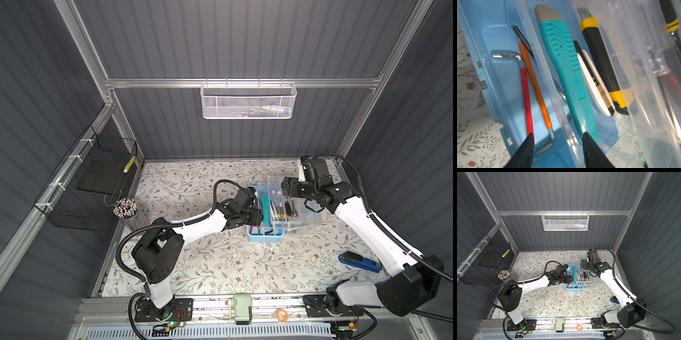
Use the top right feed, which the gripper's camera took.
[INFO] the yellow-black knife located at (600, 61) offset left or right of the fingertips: Right 5.6 centimeters.
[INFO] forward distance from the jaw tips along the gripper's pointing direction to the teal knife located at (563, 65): 3.7 centimeters.
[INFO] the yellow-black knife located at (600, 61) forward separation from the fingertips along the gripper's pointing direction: 5.8 centimeters.
